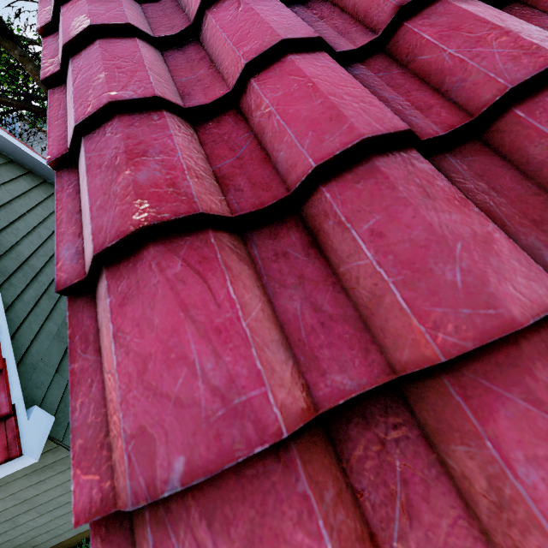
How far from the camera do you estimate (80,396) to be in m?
0.58

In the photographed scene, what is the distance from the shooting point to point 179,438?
1.43 ft

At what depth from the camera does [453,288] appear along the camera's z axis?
0.50 meters

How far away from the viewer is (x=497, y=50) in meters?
0.75

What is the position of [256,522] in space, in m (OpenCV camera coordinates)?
(-0.03, 0.37, 0.41)

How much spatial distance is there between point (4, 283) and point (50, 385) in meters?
1.53

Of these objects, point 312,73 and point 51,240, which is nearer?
point 312,73

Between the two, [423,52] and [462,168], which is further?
[423,52]

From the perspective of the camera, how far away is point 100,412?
1.83 ft

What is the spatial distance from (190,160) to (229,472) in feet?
2.37

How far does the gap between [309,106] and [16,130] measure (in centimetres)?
3730

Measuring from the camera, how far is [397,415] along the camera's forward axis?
0.53 metres

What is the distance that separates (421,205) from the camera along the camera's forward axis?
577 millimetres

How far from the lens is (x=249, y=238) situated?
2.34 feet

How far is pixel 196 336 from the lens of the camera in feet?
1.69

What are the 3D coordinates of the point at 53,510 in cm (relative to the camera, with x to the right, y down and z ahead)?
(-337, 362, 419)

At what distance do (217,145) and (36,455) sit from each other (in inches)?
152

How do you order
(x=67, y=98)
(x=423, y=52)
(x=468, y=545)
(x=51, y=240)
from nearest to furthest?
(x=468, y=545) < (x=423, y=52) < (x=67, y=98) < (x=51, y=240)

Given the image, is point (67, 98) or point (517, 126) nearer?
point (517, 126)

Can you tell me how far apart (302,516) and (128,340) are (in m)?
0.43

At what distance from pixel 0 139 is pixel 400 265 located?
654 cm

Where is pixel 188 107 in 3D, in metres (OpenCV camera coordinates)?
(-0.28, -0.55, 0.90)

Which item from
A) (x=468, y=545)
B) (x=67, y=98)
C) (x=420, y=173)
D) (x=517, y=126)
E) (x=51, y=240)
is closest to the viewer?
(x=468, y=545)
